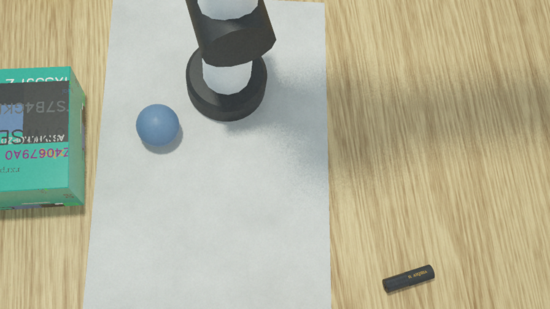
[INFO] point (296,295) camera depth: 596 millimeters.
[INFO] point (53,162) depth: 547 millimeters.
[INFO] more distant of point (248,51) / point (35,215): Point (35,215).
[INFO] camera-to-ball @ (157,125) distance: 592 millimeters.
